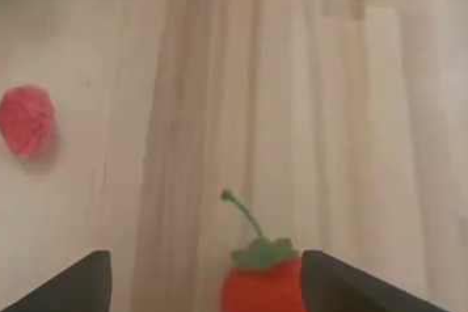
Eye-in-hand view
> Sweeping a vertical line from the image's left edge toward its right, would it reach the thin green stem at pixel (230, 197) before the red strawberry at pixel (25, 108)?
No
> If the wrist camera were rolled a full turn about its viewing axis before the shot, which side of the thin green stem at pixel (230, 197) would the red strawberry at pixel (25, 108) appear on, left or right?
Left
